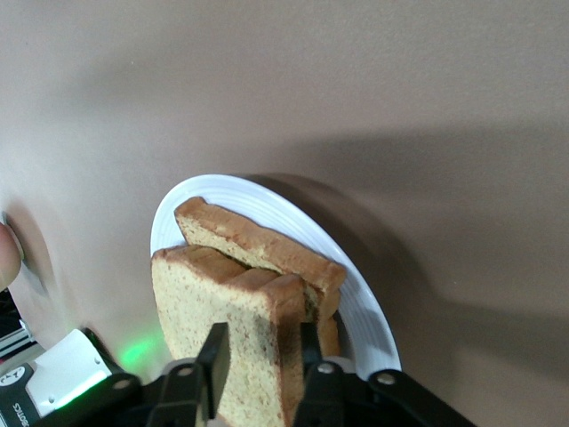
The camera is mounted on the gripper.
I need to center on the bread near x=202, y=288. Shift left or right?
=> left
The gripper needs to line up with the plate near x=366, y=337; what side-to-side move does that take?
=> right: 5.1 cm
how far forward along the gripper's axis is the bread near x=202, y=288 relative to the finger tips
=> around 2.7 cm
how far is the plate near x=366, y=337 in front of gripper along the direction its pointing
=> around 0.8 cm
